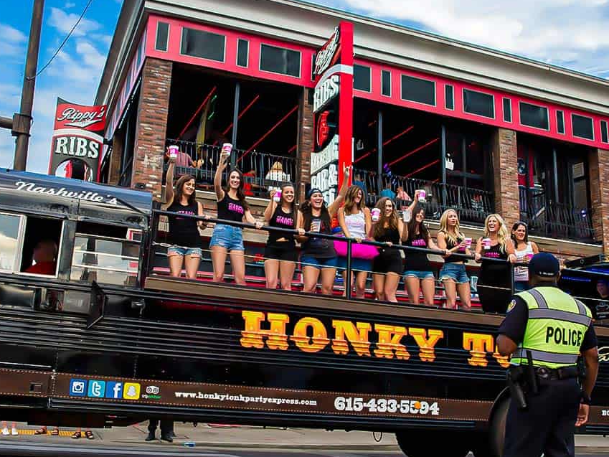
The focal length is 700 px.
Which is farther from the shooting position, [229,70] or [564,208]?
[564,208]

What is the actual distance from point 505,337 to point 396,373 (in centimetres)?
312

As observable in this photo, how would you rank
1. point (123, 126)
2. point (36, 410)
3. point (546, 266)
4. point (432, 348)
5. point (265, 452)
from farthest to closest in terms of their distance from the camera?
point (123, 126) > point (265, 452) > point (432, 348) > point (36, 410) > point (546, 266)

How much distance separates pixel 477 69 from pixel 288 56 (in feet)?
20.1

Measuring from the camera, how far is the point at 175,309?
7088 millimetres

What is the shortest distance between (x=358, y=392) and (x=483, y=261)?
238cm

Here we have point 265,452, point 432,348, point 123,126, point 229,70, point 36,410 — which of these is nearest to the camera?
point 36,410

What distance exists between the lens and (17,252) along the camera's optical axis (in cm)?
688

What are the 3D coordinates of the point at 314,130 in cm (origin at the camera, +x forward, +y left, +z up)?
(1813, -26, 252)

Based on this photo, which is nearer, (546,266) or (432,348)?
(546,266)

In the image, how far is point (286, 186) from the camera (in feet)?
29.1

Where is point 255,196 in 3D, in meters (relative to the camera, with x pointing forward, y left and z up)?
(18.28, 1.29, 0.82)

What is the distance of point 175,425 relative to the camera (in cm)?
1577

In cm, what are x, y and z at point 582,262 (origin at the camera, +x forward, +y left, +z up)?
(1037, -406, -50)

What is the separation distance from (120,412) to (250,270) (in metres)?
2.27

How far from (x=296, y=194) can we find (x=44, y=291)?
12.2 metres

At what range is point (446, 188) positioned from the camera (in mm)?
21106

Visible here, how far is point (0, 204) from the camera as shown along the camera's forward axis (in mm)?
6909

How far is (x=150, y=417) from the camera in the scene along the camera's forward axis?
22.6 feet

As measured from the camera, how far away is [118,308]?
6.90 m

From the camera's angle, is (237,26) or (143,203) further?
(237,26)

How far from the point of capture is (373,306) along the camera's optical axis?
7.85m

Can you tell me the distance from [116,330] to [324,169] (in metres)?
10.7
